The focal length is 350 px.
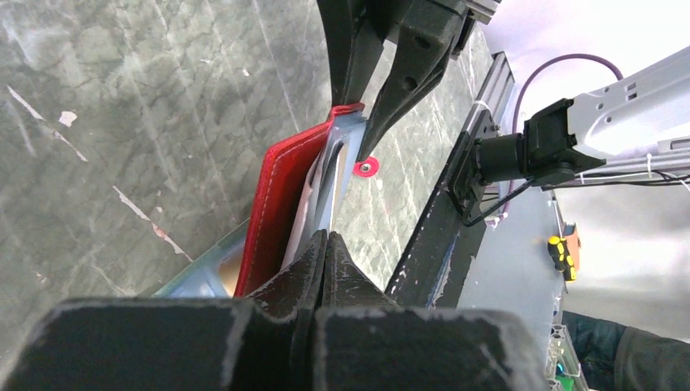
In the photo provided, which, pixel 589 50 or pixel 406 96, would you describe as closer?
pixel 406 96

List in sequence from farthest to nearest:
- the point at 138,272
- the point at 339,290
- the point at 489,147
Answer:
the point at 489,147
the point at 138,272
the point at 339,290

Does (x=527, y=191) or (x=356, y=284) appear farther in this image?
(x=527, y=191)

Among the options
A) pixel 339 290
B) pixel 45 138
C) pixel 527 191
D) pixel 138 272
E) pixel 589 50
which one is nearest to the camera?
pixel 339 290

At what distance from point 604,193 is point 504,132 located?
0.503m

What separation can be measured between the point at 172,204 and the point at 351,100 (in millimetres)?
123

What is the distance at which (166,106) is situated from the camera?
0.202 meters

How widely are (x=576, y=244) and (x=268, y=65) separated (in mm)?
896

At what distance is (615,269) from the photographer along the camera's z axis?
1007 millimetres

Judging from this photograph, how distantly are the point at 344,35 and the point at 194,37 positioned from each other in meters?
0.104

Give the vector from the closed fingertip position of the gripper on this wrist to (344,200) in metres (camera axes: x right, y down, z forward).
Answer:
(0.006, -0.015, 0.155)

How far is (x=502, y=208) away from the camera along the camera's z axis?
0.569m

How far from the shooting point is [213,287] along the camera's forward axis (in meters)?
0.205

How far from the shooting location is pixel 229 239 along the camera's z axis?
22.0 cm

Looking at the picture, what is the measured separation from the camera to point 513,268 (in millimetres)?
593

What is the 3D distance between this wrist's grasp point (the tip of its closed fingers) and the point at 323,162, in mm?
35

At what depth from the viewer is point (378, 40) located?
21.6 cm

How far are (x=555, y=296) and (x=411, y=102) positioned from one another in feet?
2.441

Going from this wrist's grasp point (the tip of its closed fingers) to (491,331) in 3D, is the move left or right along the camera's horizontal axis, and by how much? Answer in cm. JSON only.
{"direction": "right", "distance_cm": 2.0}

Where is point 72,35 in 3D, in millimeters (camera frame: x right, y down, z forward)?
(-135, -80, 172)

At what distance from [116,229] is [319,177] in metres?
0.111

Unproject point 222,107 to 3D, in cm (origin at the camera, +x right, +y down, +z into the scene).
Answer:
(-7.9, -5.8, 22.9)

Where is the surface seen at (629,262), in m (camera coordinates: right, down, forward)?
(0.804, 0.183, 0.979)

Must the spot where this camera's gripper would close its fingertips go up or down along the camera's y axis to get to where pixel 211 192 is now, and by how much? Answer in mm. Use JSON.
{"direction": "up", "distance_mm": 21}

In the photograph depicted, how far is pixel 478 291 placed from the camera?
0.476m

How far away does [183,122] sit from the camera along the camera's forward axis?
0.209m
